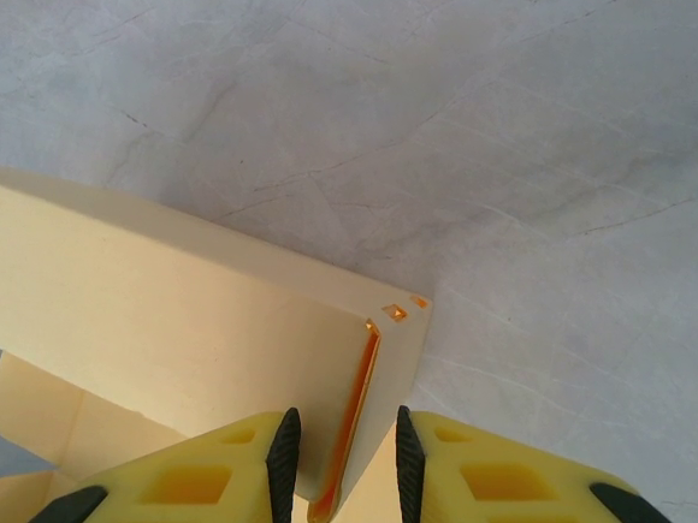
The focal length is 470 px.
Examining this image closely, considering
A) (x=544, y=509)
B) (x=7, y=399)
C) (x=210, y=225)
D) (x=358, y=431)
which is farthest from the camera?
(x=7, y=399)

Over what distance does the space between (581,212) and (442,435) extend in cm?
11.9

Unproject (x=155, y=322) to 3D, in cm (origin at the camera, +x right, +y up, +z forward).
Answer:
(-4.6, -1.5, 11.2)

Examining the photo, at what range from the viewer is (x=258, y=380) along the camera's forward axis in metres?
0.105

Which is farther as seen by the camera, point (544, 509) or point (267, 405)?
point (267, 405)

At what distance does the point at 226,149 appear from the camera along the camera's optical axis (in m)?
0.228

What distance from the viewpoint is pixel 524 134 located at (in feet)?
0.575

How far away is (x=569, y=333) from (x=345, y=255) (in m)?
0.090

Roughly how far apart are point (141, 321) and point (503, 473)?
0.087 m

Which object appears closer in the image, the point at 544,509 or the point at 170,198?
the point at 544,509

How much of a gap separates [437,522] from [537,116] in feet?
0.507

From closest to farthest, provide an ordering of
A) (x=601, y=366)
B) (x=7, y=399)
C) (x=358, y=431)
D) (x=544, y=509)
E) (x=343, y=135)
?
(x=544, y=509) → (x=358, y=431) → (x=601, y=366) → (x=343, y=135) → (x=7, y=399)

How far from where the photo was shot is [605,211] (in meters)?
0.163

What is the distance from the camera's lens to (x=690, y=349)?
0.498 feet

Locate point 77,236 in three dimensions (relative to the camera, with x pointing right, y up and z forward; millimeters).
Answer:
(-70, 7, 120)

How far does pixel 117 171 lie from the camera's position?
25.6 cm

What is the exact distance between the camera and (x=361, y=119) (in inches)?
7.92

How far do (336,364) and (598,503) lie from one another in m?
0.054

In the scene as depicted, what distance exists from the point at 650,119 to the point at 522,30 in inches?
2.21

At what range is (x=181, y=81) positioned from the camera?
24.2cm

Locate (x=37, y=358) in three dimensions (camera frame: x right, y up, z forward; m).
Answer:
(-0.082, -0.026, 0.123)

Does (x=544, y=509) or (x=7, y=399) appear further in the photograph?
(x=7, y=399)

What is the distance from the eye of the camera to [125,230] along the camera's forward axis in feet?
0.382
